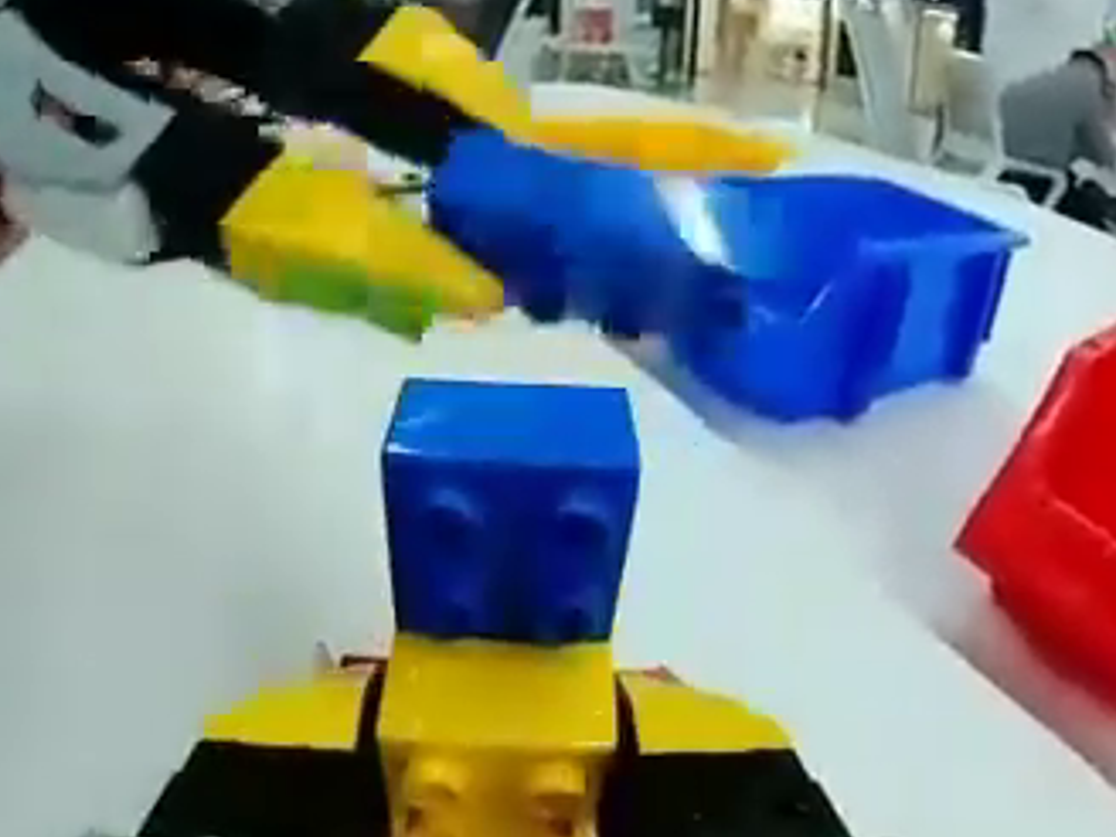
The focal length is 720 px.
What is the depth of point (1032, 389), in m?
0.30
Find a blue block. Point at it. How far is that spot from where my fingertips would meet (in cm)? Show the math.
Where the fingertips would meet: at (549, 633), depth ≈ 12.8 cm
Blue block: at (512, 478), depth ≈ 8.5 cm
Ahead = object depth − fingertip depth = 8.5 − 12.8 = -4.3 cm
Right of the fingertips ≈ -0.9 cm
Down from the fingertips ≈ -3.9 cm
Straight-line distance = √(ahead² + right² + down²) = √((-4.3)² + (-0.9)² + (-3.9)²) = 5.9 cm
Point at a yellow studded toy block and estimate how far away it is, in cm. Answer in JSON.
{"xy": [495, 733], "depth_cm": 8.4}
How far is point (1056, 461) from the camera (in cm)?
15.7
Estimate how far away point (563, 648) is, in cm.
9.7
